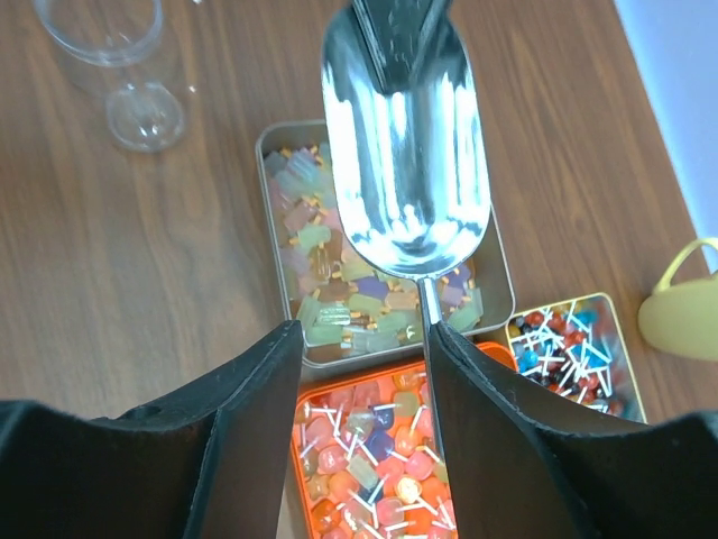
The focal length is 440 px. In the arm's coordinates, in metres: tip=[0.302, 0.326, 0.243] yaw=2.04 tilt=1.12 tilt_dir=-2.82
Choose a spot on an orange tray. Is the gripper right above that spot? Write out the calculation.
Orange tray: pixel (330, 494)
Where the gripper would land: (288, 355)
Offset right in the picture ≈ 0.037 m
Offset up in the picture ≈ -0.106 m
Picture right, in the arm's axes = (cos(yaw), sin(yaw)) = (cos(2.04), sin(2.04)) = (-0.452, 0.892)
Picture up, in the arm's axes = (-sin(yaw), cos(yaw)) = (-0.892, -0.452)
Move = offset right × picture right + offset up × picture up = 0.037 × (-0.452, 0.892) + (-0.106) × (-0.892, -0.452) = (0.078, 0.081) m
Target = tip + move = (0.302, 0.326) + (0.078, 0.081) = (0.380, 0.407) m
Distance to move = √(0.078² + 0.081²) = 0.112 m
Lined up (within 0.02 m)? 0.112 ≥ 0.02, so no
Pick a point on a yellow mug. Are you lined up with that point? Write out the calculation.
Yellow mug: pixel (679, 314)
Where the gripper would land: (288, 355)
Offset right in the picture ≈ 0.358 m
Offset up in the picture ≈ 0.041 m
Picture right, in the arm's axes = (cos(yaw), sin(yaw)) = (cos(2.04), sin(2.04)) = (-0.452, 0.892)
Picture up, in the arm's axes = (-sin(yaw), cos(yaw)) = (-0.892, -0.452)
Move = offset right × picture right + offset up × picture up = 0.358 × (-0.452, 0.892) + 0.041 × (-0.892, -0.452) = (-0.198, 0.301) m
Target = tip + move = (0.302, 0.326) + (-0.198, 0.301) = (0.104, 0.627) m
Distance to move = √((-0.198)² + 0.301²) = 0.360 m
Lined up (within 0.02 m)? 0.360 ≥ 0.02, so no
